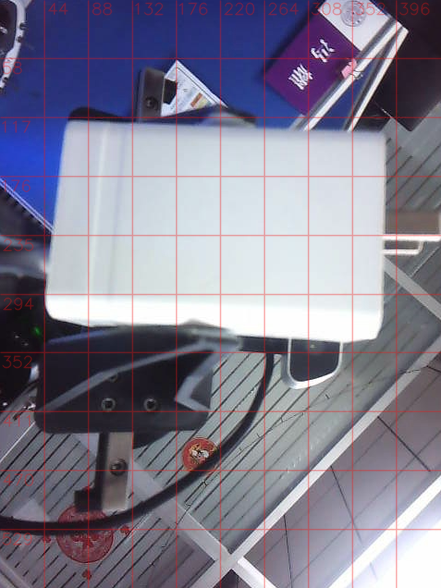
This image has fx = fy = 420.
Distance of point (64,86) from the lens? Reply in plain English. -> The z-distance from the camera to point (64,86) is 53.8 centimetres.
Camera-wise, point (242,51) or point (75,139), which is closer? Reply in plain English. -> Checking point (242,51) against point (75,139), the one with less depth is point (75,139).
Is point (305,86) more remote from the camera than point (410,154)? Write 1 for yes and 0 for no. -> 0
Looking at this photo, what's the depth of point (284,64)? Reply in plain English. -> The estimated depth of point (284,64) from the camera is 48.9 centimetres.
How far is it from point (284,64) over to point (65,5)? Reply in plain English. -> The segment joining point (284,64) and point (65,5) has a length of 27.8 centimetres.
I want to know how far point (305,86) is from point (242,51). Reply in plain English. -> The estimated distance from point (242,51) to point (305,86) is 8.4 centimetres.
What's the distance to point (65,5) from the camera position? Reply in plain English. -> The camera sees point (65,5) at a depth of 51.6 centimetres.
